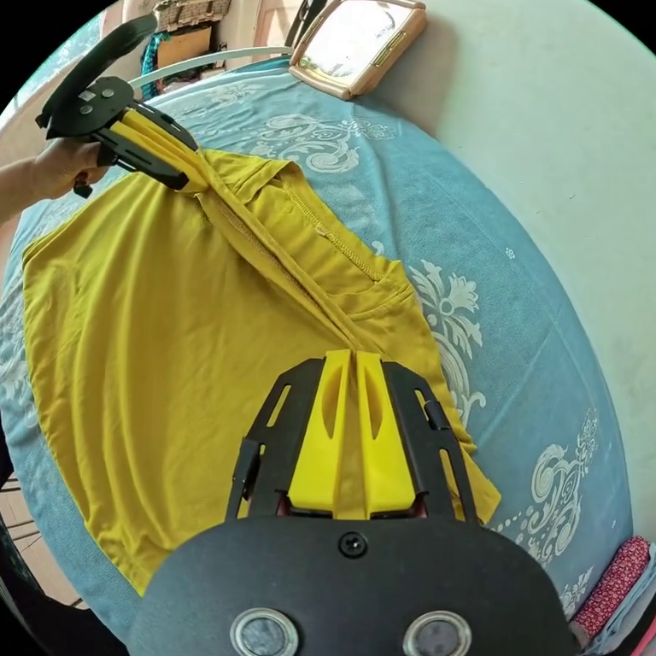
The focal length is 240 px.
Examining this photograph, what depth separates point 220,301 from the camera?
265 mm

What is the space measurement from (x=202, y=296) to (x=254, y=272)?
68 mm

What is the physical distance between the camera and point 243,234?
0.978 ft

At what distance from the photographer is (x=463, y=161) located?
1.627 feet

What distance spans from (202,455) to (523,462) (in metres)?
0.437

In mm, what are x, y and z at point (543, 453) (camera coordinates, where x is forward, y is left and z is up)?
(256, -359, -199)

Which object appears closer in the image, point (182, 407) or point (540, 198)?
point (182, 407)

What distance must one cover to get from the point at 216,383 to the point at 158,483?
130 millimetres

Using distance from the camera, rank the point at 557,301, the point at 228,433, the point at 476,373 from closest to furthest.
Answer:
the point at 228,433 < the point at 476,373 < the point at 557,301

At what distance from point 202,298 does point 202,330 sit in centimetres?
4.1

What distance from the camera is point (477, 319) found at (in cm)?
32.0

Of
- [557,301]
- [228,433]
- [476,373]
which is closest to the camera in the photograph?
[228,433]

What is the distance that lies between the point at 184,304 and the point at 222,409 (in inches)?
5.18

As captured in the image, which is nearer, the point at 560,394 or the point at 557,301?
the point at 560,394

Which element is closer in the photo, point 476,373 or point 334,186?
point 476,373

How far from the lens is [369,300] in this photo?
0.286 m

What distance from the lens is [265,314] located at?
0.264m

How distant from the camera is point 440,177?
43.8 cm

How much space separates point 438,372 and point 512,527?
0.287m

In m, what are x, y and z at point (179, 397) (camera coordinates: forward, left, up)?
(0.220, 0.158, -0.067)

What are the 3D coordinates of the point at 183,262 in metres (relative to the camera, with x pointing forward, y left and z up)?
(0.277, 0.187, 0.087)

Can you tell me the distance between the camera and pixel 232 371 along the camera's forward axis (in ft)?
0.777

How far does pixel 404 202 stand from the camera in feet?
1.255
